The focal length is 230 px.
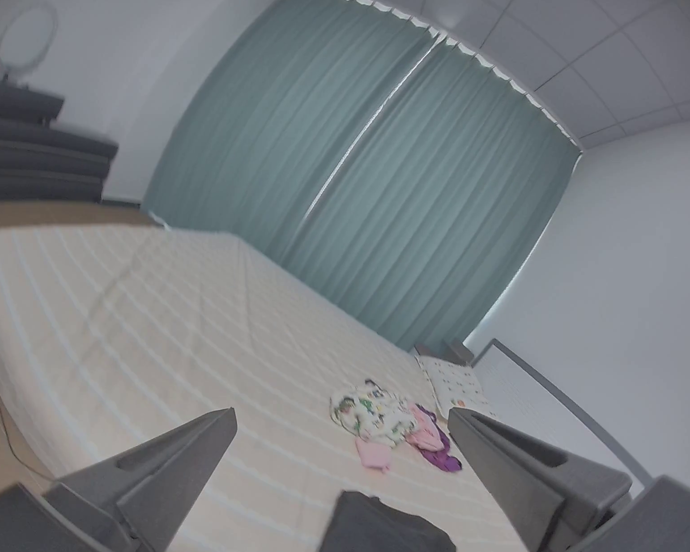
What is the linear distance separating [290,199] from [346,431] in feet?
5.43

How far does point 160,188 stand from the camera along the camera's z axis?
181.7 centimetres

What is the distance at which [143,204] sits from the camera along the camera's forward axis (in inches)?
72.81

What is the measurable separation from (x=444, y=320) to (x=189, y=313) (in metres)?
1.81

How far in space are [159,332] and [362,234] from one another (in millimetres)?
1523

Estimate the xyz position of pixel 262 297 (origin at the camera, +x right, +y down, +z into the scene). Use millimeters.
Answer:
(-357, 91, 972)

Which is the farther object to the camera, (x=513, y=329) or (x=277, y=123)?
(x=277, y=123)

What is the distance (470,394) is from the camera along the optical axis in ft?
3.63

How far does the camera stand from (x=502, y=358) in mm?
1311

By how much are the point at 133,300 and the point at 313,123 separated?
1.77m

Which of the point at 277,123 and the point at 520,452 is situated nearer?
the point at 520,452

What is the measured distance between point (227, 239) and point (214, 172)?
859mm

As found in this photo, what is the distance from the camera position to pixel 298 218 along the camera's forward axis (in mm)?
1795

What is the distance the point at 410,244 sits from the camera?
1774mm

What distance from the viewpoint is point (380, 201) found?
5.719 feet

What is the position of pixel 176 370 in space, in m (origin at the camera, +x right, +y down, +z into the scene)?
(-0.362, 0.194, 0.403)

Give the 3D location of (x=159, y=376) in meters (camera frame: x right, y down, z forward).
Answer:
(-0.373, 0.194, 0.359)

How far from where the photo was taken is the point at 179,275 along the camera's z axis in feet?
2.31

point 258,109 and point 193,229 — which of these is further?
point 193,229

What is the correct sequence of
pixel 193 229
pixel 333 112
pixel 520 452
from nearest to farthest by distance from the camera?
1. pixel 520 452
2. pixel 333 112
3. pixel 193 229

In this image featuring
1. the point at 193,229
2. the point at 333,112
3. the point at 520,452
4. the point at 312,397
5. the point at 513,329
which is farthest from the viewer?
the point at 193,229

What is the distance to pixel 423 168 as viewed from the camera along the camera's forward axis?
1.68m

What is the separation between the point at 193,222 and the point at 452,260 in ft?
7.33
